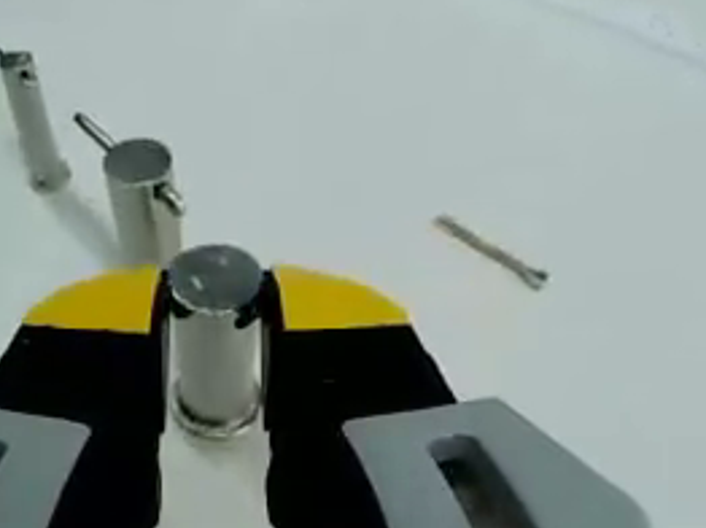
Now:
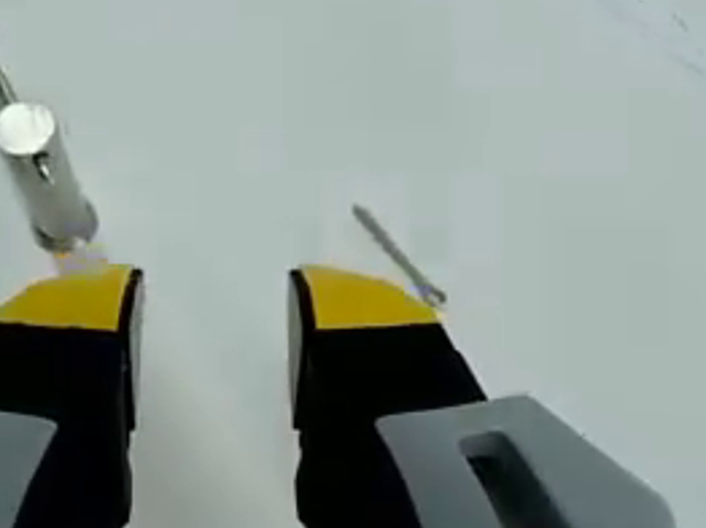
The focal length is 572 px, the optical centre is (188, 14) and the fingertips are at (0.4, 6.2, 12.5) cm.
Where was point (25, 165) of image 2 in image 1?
[147, 197]
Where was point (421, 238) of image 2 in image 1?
[502, 232]
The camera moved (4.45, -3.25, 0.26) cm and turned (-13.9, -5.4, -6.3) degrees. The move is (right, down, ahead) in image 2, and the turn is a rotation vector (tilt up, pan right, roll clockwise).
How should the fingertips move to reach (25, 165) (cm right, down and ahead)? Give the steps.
Same point in image 1: (147, 197)
Lens distortion: small
Corrected for the turn = (147, 197) rotated by (13.9, 5.4, 6.3) degrees = (190, 50)
Shift in x = 190 - 25 = 165 px
Pixels from centre = 190 - 188 = 2 px
Depth = (focal length · move right - pixels from centre · move ahead) / shift = (572 · 4.45 - 2 · 0.26) / 165 = (2545.4 - 0.52) / 165 = 2544.88 / 165 = 15.4 cm
Right of the camera ≈ -4.7 cm
Down from the camera ≈ 4.3 cm
Offset = (right, down, depth) - fingertips = (-4.7, 4.3, 15.4) - (0.4, 6.2, 12.5) = (-5.1, -1.9, 2.9) cm
If I closed now, would that point be between the fingertips? no
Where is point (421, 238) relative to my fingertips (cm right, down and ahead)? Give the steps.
Same point in image 1: (502, 232)
Lens distortion: too large to triangulate
Depth ≈ 19.3 cm
Right of the camera ≈ 8.9 cm
Down from the camera ≈ 8.5 cm
Offset = (right, down, depth) - fingertips = (8.9, 8.5, 19.3) - (0.4, 6.2, 12.5) = (8.5, 2.3, 6.8) cm
If I closed now, would that point be between the fingertips? no
